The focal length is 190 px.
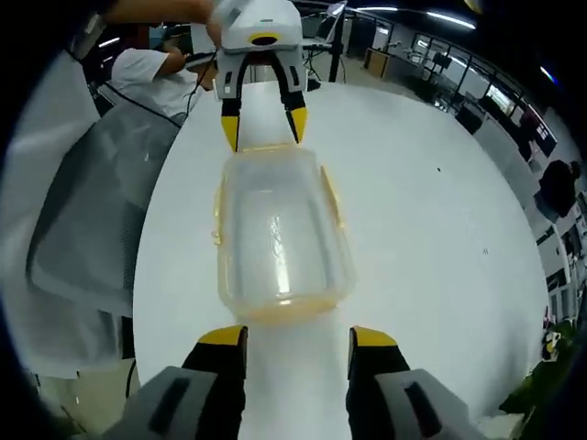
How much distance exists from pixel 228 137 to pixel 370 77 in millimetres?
4527

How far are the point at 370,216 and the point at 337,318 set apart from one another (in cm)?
14.9

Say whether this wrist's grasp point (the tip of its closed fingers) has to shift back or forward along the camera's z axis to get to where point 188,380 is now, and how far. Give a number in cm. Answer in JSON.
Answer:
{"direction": "back", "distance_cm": 8.5}

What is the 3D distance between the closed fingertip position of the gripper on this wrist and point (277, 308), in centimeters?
8.2

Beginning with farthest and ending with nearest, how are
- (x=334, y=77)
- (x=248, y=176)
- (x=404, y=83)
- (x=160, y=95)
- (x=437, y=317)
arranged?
(x=404, y=83) > (x=334, y=77) > (x=160, y=95) > (x=248, y=176) > (x=437, y=317)

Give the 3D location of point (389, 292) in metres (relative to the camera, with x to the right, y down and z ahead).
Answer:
(0.118, 0.075, 0.211)

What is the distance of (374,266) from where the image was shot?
0.228 metres

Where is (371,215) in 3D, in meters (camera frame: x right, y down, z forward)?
(0.112, -0.025, 0.263)

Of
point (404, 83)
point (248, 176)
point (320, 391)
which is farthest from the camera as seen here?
point (404, 83)

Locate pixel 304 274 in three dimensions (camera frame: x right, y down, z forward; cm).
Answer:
(1.2, 4.8, 22.0)

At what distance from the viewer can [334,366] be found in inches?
6.71

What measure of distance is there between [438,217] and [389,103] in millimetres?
494

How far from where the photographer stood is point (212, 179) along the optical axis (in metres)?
0.283

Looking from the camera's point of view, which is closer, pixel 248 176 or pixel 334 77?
pixel 248 176

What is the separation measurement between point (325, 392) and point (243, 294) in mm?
147

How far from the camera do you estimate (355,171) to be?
0.999 ft

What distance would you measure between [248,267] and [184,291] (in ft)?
0.285

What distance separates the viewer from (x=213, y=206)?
0.846 ft

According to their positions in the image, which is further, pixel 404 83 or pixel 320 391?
pixel 404 83

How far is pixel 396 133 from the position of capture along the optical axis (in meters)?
0.392

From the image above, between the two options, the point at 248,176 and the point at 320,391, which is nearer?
the point at 320,391

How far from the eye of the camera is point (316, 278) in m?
0.218

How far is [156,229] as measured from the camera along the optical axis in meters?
0.235

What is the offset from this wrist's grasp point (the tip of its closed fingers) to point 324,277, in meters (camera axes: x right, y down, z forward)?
(0.023, -0.004, 0.092)

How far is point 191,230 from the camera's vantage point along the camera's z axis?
0.239m

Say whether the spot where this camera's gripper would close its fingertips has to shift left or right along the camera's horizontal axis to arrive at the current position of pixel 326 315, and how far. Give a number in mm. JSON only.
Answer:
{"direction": "right", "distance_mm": 24}

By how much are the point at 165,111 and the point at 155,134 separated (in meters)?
0.509
